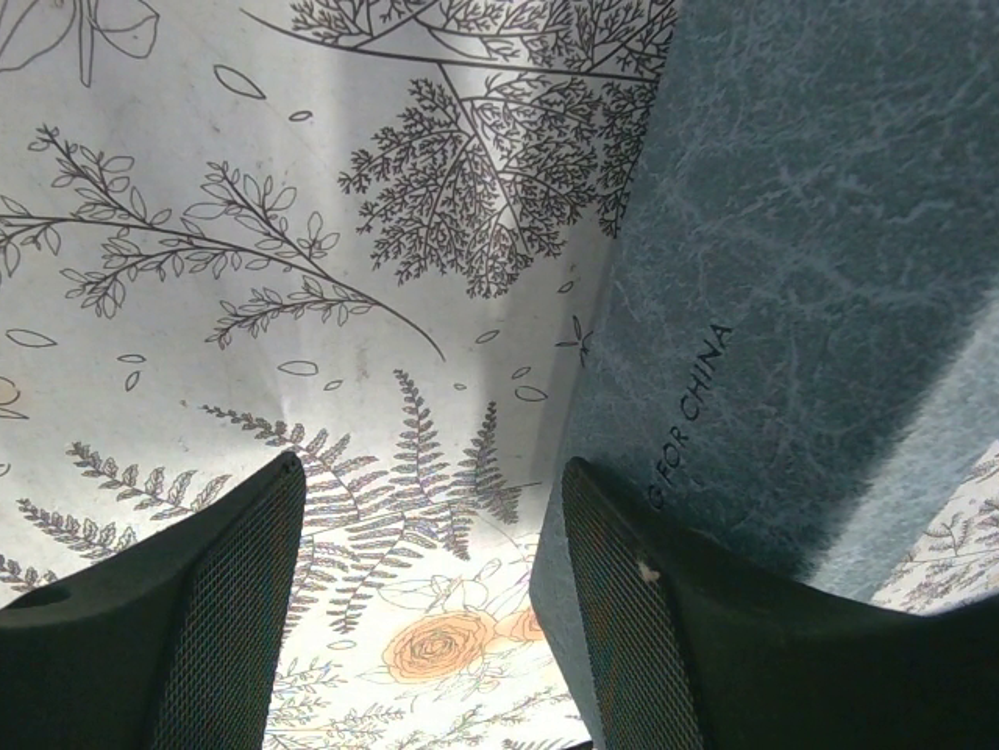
Does reaching the grey case at <842, 235> mean moving the hand left or right? -> Right
